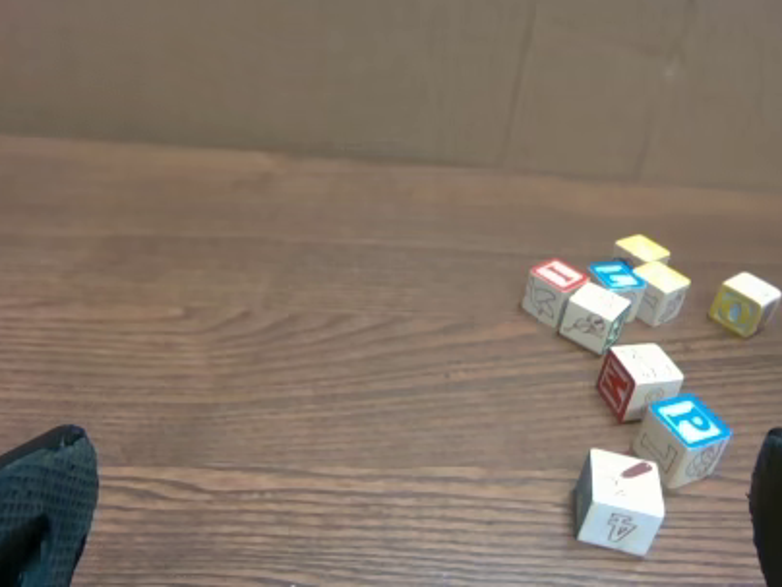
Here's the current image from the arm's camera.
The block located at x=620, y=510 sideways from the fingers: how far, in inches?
right 3.4
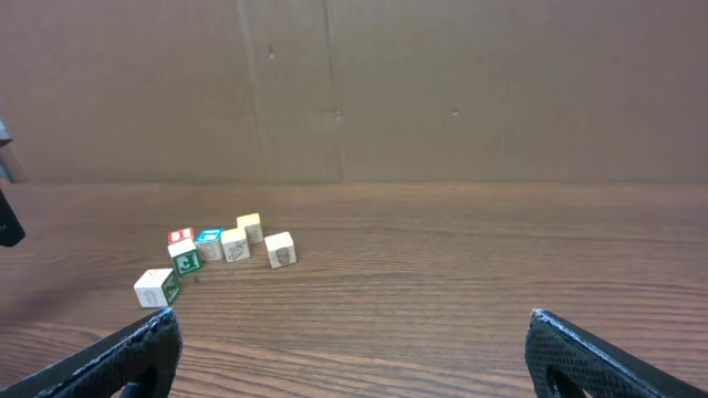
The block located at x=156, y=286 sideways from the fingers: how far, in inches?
left 8.2
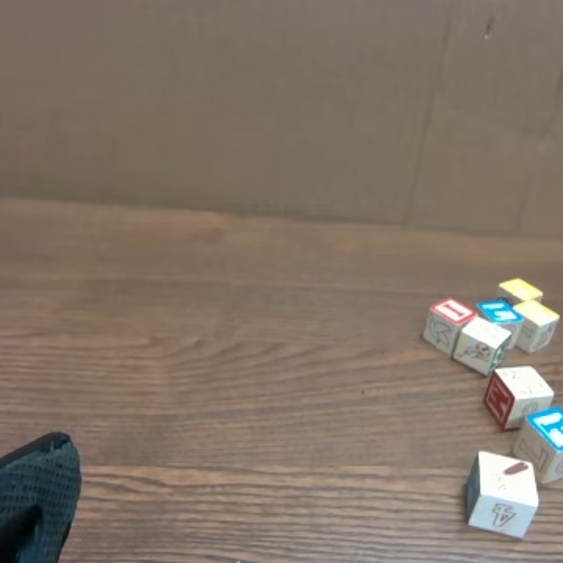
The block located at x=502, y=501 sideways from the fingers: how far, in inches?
right 3.4
